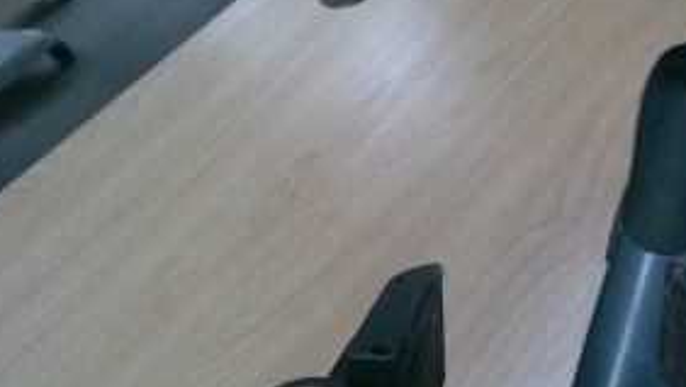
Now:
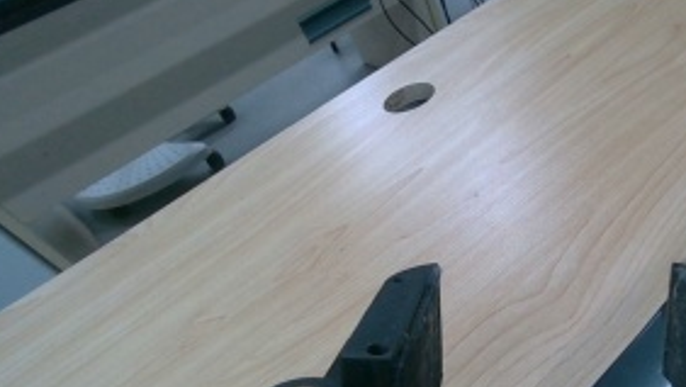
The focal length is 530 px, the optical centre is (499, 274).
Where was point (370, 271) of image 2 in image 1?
[360, 206]
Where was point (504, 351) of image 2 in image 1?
[532, 283]
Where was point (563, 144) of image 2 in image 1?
[546, 47]
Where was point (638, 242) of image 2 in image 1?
hidden
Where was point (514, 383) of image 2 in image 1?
[549, 315]
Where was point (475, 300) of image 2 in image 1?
[488, 231]
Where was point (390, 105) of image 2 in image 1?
out of view
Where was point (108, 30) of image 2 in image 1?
out of view
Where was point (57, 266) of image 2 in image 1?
out of view
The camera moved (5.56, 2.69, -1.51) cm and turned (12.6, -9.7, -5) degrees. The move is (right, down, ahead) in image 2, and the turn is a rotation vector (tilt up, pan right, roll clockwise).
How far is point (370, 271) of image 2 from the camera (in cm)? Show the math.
Same point in image 1: (360, 206)
Lens distortion: small
With the camera's turn undone = (360, 206) rotated by (-12.6, 9.7, 5) degrees = (455, 316)
Disparity in x = 455 - 370 = 85 px
Pixels from centre = 455 - 499 = -44 px
Depth = (focal length * move right - pixels from centre * move ahead) / disparity = (530 * 5.56 - (-44) * (-1.51)) / 85 = (2946.8 - 66.44) / 85 = 2880.36 / 85 = 33.9 cm
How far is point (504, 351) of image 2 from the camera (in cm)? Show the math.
Same point in image 1: (532, 283)
Lens distortion: small
With the camera's turn undone = (532, 283) rotated by (-12.6, 9.7, 5) degrees = (620, 411)
Disparity in x = 620 - 504 = 116 px
Pixels from centre = 620 - 499 = 121 px
Depth = (focal length * move right - pixels from centre * move ahead) / disparity = (530 * 5.56 - 121 * (-1.51)) / 116 = (2946.8 - (-182.71)) / 116 = 3129.51 / 116 = 27.0 cm
